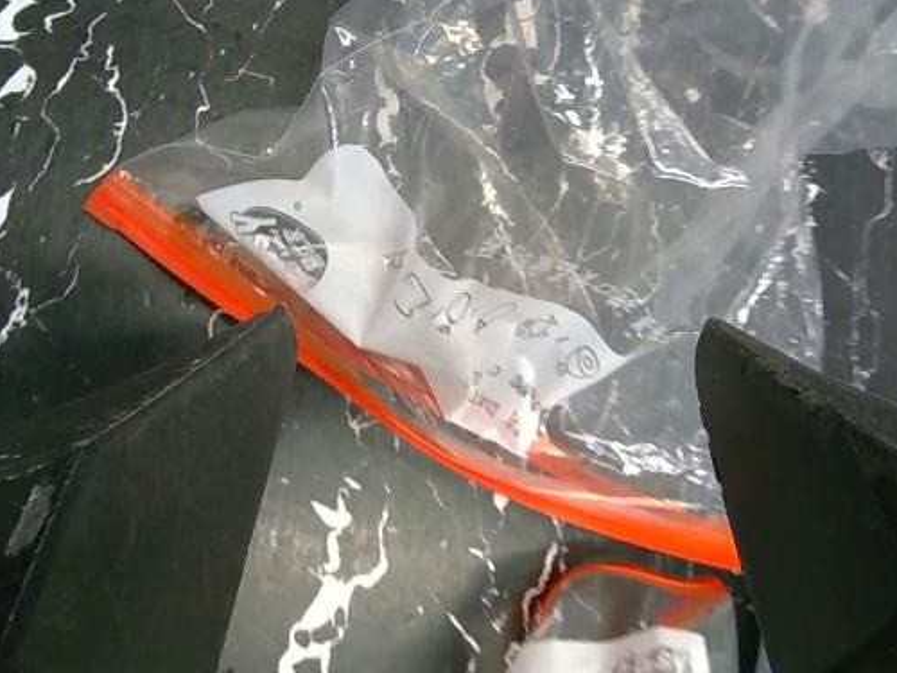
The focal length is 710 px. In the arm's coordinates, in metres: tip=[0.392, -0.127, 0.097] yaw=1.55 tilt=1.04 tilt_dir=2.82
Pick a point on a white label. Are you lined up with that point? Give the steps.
White label: pixel (501, 354)
Where the gripper would land if lowered vertically: (425, 332)
Gap right in the image ~ 0.026 m
Gap up in the image ~ -0.006 m
Image right, in the arm's axes = (cos(yaw), sin(yaw)) = (cos(1.55), sin(1.55)) = (0.021, 1.000)
Image up, in the arm's axes = (-sin(yaw), cos(yaw)) = (-1.000, 0.021)
Move = gap right * image right + gap up * image up = 0.026 * (0.021, 1.000) + (-0.006) * (-1.000, 0.021) = (0.007, 0.026) m
New position = tip + move = (0.392, -0.127) + (0.007, 0.026) = (0.399, -0.101) m
Distance to move = sqrt(0.007**2 + 0.026**2) = 0.027 m
Lined up (within 0.02 m)? 0.027 >= 0.02, so no
